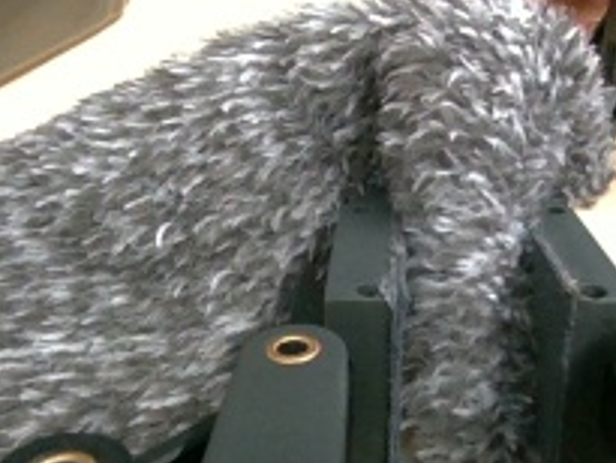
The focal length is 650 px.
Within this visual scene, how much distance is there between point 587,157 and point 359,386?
61 millimetres

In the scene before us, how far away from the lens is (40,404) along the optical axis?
105 millimetres

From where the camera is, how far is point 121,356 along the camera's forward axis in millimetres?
108

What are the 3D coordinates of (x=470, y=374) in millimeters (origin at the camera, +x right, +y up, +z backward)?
(21, -19, -84)

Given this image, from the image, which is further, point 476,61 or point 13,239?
point 13,239

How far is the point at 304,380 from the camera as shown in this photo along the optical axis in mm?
67

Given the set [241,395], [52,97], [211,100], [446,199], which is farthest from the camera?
[52,97]

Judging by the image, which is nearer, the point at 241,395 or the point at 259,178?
the point at 241,395

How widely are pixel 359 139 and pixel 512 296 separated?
0.038 meters

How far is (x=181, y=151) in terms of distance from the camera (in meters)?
0.115

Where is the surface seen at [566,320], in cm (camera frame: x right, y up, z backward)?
(3.1, -1.1, -7.5)

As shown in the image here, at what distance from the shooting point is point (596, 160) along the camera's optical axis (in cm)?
11.1

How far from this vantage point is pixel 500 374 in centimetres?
8.5

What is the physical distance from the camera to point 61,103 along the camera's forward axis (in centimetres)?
27.4

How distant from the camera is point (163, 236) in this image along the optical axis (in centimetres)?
11.3

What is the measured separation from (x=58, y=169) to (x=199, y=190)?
0.087 ft

